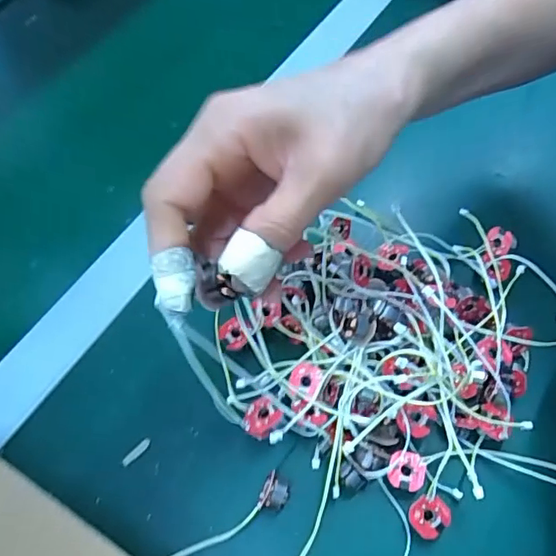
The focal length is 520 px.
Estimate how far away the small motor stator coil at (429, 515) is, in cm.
26.7
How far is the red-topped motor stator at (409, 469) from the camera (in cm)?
27.8
